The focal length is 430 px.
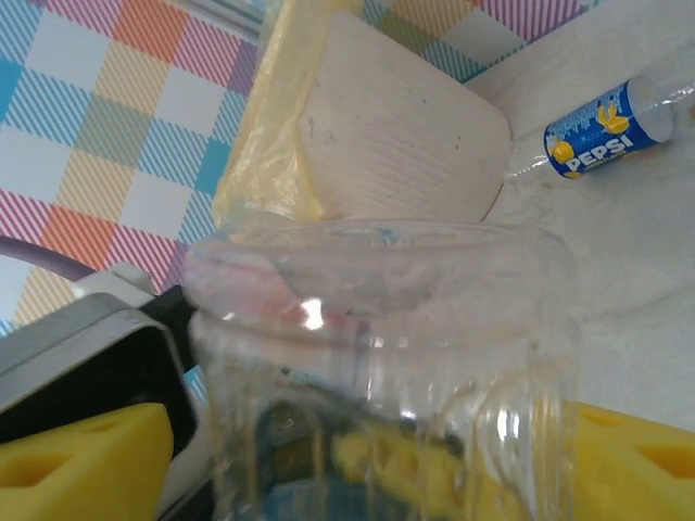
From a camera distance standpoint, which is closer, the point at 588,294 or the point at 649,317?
the point at 649,317

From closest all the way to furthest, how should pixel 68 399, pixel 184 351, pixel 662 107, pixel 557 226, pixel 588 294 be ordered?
pixel 68 399 < pixel 184 351 < pixel 662 107 < pixel 588 294 < pixel 557 226

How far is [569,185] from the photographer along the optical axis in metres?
0.423

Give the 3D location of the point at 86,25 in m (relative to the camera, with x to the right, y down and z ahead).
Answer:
(-0.373, -0.345, 0.615)

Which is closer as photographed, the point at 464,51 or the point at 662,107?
the point at 662,107

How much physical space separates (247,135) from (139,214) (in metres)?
0.319

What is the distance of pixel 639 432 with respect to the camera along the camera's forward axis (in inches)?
2.84

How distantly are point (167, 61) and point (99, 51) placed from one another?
0.307ft

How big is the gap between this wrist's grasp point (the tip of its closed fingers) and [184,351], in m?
0.045

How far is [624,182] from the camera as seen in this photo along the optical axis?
14.51 inches

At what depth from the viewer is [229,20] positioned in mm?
678

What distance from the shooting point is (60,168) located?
23.79 inches

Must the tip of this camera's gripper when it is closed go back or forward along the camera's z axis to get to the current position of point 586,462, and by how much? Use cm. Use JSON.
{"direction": "back", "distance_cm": 2.0}

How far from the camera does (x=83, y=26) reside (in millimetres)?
614

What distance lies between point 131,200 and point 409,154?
0.430 m

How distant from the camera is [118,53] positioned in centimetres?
63.2

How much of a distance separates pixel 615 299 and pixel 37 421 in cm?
38.8

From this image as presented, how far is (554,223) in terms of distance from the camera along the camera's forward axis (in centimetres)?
42.8

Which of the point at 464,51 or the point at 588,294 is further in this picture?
the point at 464,51

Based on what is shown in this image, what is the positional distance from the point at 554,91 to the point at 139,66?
58.2cm

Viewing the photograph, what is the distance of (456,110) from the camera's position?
49.4cm

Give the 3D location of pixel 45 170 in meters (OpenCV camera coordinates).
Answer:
(-0.420, -0.129, 0.597)

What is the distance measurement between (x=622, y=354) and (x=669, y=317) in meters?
0.043

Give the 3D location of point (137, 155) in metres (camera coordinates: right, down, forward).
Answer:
(-0.311, -0.161, 0.644)

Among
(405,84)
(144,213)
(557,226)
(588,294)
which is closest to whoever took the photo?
(588,294)

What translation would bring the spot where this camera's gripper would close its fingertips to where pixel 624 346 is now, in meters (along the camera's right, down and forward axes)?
(0.218, 0.031, 0.235)

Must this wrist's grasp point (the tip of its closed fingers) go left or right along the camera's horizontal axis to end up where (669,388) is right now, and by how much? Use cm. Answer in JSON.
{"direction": "right", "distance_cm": 22.5}
